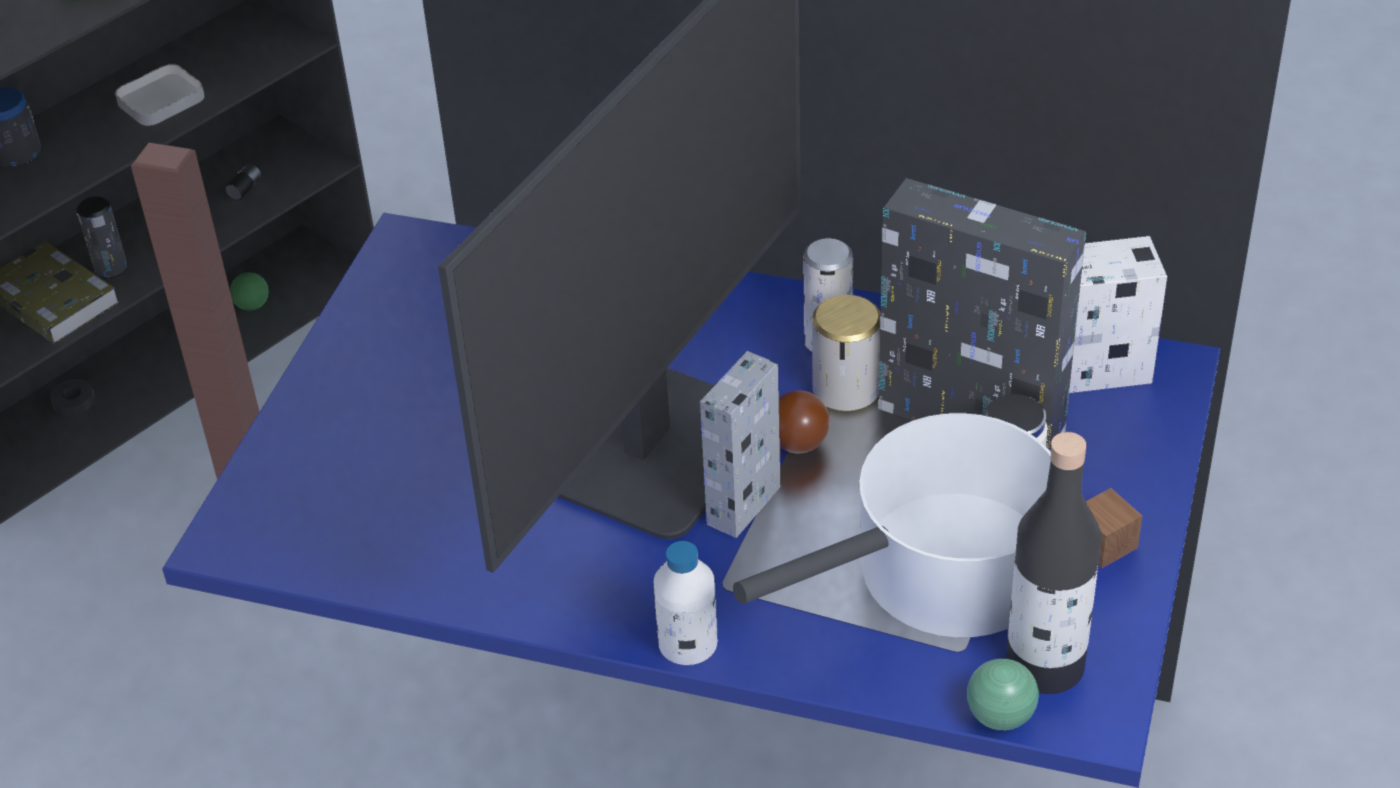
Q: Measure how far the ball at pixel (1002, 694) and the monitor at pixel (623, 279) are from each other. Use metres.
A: 0.53
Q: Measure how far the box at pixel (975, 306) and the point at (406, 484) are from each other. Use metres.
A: 0.63
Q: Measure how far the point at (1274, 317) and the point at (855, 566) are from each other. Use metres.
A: 1.79
